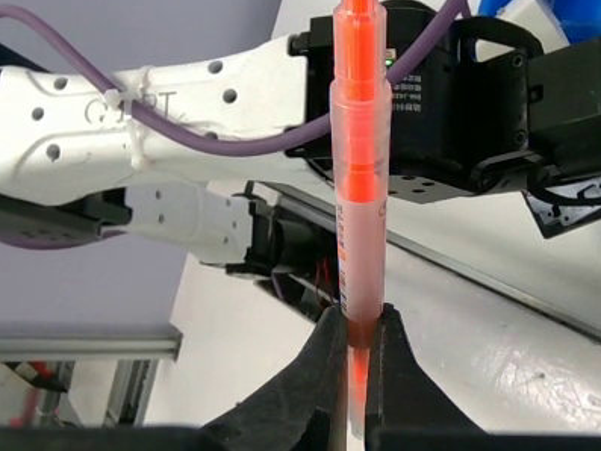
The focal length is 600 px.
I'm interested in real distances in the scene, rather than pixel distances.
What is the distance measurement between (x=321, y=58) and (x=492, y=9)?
272mm

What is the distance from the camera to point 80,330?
3.002ft

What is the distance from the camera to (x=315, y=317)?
0.726 meters

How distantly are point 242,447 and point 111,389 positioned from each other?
1168 mm

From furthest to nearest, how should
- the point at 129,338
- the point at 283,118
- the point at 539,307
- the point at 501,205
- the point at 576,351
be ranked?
the point at 129,338 → the point at 501,205 → the point at 539,307 → the point at 576,351 → the point at 283,118

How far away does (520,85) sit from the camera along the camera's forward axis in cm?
26.3

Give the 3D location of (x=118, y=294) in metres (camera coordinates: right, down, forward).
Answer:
(-0.268, 0.104, 0.931)

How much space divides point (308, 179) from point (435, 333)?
13.03 inches

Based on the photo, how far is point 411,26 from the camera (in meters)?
0.258

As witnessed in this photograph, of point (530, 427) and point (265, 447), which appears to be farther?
point (530, 427)

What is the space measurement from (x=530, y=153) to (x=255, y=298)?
2.002ft

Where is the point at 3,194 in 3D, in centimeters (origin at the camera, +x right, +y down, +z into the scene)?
(-15.6, -1.6, 34.0)

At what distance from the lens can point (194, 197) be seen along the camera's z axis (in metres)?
0.524

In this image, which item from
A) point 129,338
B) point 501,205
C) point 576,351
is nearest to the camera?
point 576,351

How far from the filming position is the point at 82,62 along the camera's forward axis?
0.327 m

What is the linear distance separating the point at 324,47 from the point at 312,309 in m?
0.504

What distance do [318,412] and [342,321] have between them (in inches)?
1.87

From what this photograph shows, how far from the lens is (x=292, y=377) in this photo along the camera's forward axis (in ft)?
0.318

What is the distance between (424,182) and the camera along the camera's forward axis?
0.861ft

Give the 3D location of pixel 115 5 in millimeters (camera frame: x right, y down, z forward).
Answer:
(-237, -286, 819)

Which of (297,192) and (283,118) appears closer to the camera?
(283,118)

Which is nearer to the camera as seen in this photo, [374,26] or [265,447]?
[265,447]

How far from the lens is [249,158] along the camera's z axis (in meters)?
0.277
